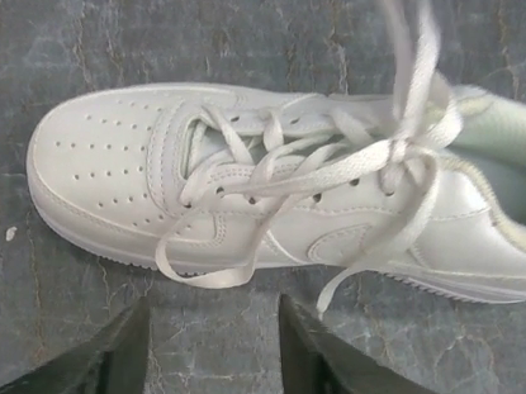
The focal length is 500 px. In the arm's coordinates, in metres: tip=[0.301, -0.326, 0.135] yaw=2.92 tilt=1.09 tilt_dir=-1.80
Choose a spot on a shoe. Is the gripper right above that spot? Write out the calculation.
Shoe: pixel (469, 194)
Going straight down, the gripper lands at: (213, 328)
Gap right in the picture ≈ 0.086 m
Gap up in the picture ≈ 0.039 m
Picture right, in the arm's axes = (cos(yaw), sin(yaw)) = (cos(2.92), sin(2.92)) = (-0.976, 0.220)
Picture up, in the arm's axes = (-sin(yaw), cos(yaw)) = (-0.220, -0.976)
Move = gap right * picture right + gap up * picture up = 0.086 * (-0.976, 0.220) + 0.039 * (-0.220, -0.976) = (-0.093, -0.019) m
Target = tip + move = (0.301, -0.326) + (-0.093, -0.019) = (0.208, -0.345) m
Distance to move = sqrt((-0.093)^2 + (-0.019)^2) = 0.095 m
Lined up (within 0.02 m)? 0.095 >= 0.02, so no
